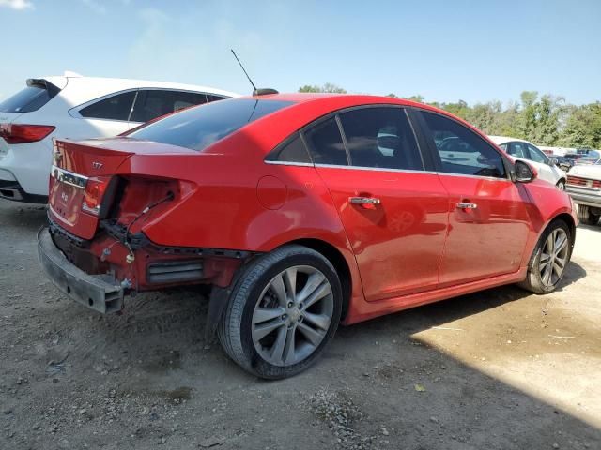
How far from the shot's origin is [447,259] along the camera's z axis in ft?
11.7

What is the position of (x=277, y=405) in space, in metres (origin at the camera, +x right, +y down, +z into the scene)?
(-0.12, 0.94, 2.60)

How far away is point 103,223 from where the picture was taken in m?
2.54

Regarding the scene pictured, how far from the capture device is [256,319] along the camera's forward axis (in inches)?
105

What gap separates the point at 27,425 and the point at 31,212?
17.4 ft

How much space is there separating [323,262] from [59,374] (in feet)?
5.22

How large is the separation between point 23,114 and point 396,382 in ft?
15.9

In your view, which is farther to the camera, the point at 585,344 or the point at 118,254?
the point at 585,344

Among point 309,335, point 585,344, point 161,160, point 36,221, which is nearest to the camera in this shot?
point 161,160

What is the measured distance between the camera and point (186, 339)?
10.6ft

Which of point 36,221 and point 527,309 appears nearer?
point 527,309

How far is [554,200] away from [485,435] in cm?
276

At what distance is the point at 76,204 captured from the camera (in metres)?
2.74

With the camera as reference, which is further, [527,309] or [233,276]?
[527,309]

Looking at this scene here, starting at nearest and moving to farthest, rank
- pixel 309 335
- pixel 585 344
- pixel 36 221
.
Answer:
pixel 309 335
pixel 585 344
pixel 36 221

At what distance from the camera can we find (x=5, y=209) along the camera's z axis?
6.93 metres

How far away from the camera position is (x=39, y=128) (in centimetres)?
545

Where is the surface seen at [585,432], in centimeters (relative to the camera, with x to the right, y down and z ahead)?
(146, 107, 257)

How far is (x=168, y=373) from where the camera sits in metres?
2.84

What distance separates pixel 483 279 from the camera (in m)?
3.96

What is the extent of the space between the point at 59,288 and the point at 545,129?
55.2m

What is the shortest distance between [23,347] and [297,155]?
202 cm

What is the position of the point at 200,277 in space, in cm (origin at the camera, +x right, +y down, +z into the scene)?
(-51, 27, 255)
